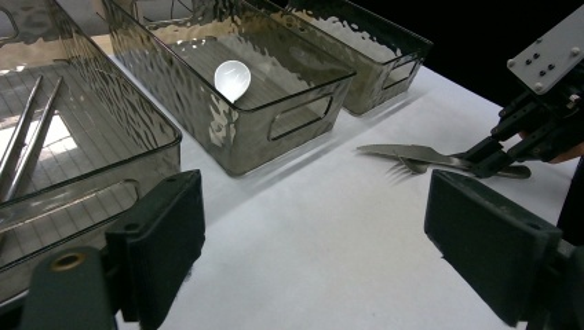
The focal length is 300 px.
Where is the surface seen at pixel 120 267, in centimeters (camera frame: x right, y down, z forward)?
(-3.7, 2.2, 6.4)

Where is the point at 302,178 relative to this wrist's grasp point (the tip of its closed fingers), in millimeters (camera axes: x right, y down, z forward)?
(0, 5, 179)

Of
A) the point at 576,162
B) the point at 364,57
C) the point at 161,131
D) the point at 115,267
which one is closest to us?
the point at 115,267

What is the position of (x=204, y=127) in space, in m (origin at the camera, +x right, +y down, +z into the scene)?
(-0.079, -0.034, 0.269)

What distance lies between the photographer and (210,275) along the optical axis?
0.209 m

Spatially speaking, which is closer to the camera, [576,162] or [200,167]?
[200,167]

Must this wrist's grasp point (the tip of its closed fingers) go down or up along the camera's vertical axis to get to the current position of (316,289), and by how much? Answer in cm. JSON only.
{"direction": "down", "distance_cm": 8.3}

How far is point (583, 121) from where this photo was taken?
26.5 cm

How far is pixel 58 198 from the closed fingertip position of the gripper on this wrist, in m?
0.135

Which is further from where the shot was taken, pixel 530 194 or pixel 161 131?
pixel 530 194

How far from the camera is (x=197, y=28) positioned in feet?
1.424

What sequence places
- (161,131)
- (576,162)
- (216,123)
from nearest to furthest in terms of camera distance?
1. (161,131)
2. (216,123)
3. (576,162)

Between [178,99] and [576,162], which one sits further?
[576,162]

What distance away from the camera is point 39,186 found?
0.226 m

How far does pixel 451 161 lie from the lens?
1.150 ft

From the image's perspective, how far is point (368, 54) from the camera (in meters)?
0.499

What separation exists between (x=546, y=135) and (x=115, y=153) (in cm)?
40.4

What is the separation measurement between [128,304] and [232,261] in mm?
158

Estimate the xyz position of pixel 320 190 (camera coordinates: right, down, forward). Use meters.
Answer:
(0.027, 0.024, 0.287)

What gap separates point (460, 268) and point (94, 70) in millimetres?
322

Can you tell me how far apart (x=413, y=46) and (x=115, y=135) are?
0.415 meters

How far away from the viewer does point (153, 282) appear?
66 millimetres

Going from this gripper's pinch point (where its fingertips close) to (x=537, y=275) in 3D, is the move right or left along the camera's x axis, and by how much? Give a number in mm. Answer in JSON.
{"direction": "right", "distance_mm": 41}

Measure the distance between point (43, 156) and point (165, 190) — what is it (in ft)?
0.777

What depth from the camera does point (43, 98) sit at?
11.47 inches

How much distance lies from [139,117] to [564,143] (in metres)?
0.374

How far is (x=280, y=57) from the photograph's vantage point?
1.242 ft
